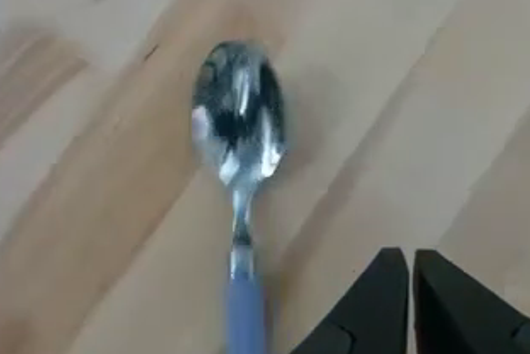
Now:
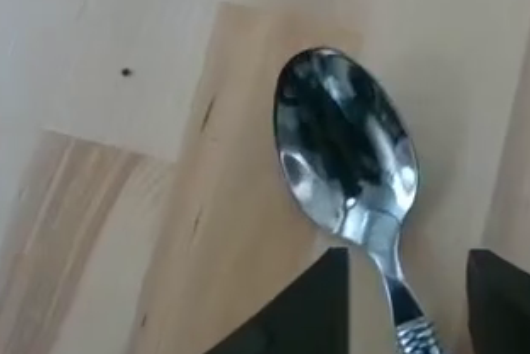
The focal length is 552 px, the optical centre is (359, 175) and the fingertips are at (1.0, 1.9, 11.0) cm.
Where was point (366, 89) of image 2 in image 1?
[267, 90]
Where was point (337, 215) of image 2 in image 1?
[217, 160]
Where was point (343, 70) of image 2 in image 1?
[256, 69]
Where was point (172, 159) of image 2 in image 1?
[112, 74]
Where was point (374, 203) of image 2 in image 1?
[246, 162]
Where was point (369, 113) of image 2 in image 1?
[263, 104]
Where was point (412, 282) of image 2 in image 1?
[253, 223]
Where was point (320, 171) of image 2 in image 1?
[214, 128]
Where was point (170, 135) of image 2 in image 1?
[117, 56]
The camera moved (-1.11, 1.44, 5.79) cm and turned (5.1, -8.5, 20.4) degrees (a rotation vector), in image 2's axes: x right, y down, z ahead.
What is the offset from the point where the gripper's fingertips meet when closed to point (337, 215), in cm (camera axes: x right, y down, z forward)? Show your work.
In image 1: (217, 160)
Lens distortion: small
With the camera's turn undone = (217, 160) rotated by (-5.1, 8.5, -20.4) degrees = (312, 243)
Parallax in y = 243 - 215 = 28 px
Pixels from centre = 243 - 175 = 68 px
Depth = (focal length * move down - pixels from centre * move ahead) / parallax = (552 * 1.44 - 68 * 5.79) / 28 = (794.88 - 393.72) / 28 = 401.16 / 28 = 14.3 cm
Right of the camera = (x - centre x) * depth / focal length = (337 - 359) * 14.3 / 552 = -0.6 cm
Down from the camera = (y - centre y) * depth / focal length = (215 - 175) * 14.3 / 552 = 1.0 cm
From the fingertips = (right, down, depth) - fingertips = (-0.6, 1.0, 14.3) - (1.0, 1.9, 11.0) = (-1.6, -0.9, 3.3) cm
Between the fingers? no
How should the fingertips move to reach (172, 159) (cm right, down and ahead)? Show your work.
In image 1: (112, 74)
Lens distortion: small
With the camera's turn undone = (112, 74) rotated by (-5.1, 8.5, -20.4) degrees = (195, 200)
Parallax in y = 200 - 159 = 41 px
Pixels from centre = 200 - 175 = 25 px
Depth = (focal length * move down - pixels from centre * move ahead) / parallax = (552 * 1.44 - 25 * 5.79) / 41 = (794.88 - 144.75) / 41 = 650.13 / 41 = 15.9 cm
Right of the camera = (x - centre x) * depth / focal length = (172 - 359) * 15.9 / 552 = -5.4 cm
Down from the camera = (y - centre y) * depth / focal length = (159 - 175) * 15.9 / 552 = -0.5 cm
From the fingertips = (right, down, depth) - fingertips = (-5.4, -0.5, 15.9) - (1.0, 1.9, 11.0) = (-6.4, -2.4, 4.9) cm
Between the fingers? no
